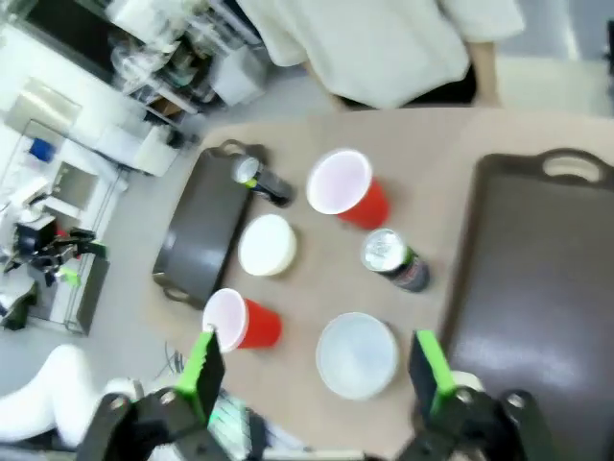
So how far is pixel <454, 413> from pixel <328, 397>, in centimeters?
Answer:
44.4cm
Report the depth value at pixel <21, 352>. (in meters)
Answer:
3.062m
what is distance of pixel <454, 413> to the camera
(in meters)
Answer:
0.088m
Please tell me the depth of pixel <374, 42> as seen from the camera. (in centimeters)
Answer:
53.5cm
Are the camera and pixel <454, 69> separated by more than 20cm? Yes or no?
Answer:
yes
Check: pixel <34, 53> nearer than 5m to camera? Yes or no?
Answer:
yes
